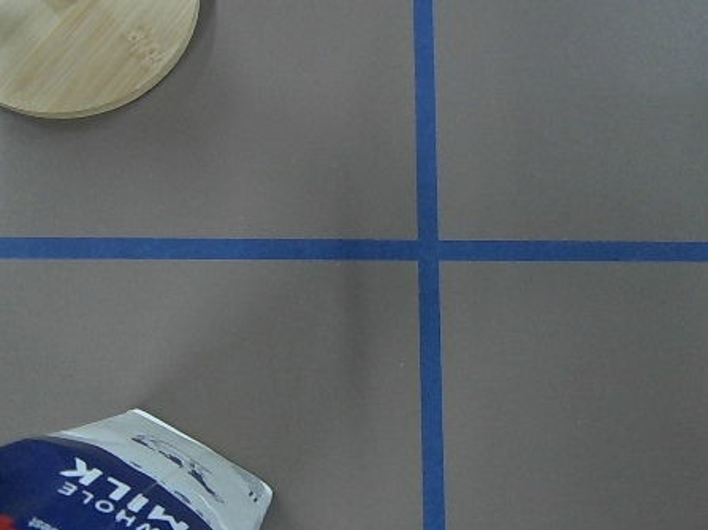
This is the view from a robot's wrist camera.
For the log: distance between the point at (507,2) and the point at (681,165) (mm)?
approx. 119 millimeters
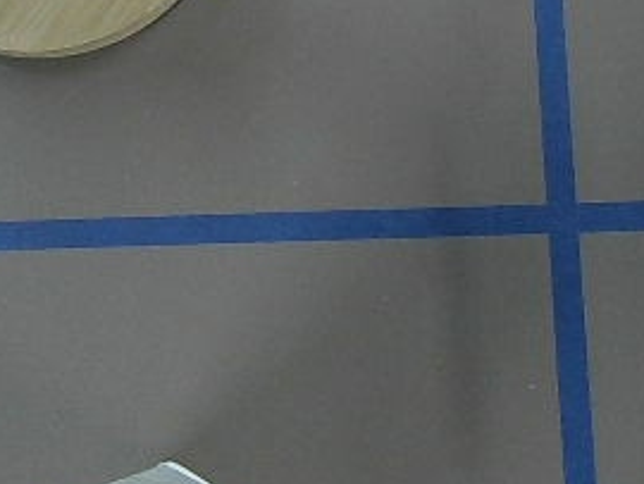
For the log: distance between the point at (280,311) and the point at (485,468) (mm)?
approx. 84 millimeters
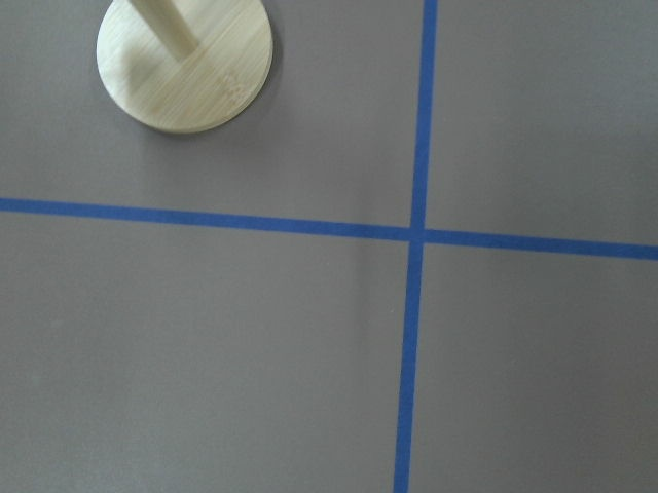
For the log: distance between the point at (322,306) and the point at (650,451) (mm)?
approx. 239 millimeters
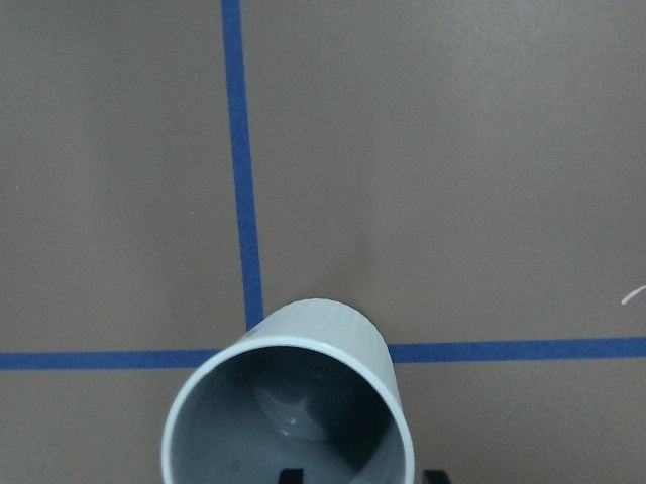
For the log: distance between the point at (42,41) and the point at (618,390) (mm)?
approx. 353 millimeters
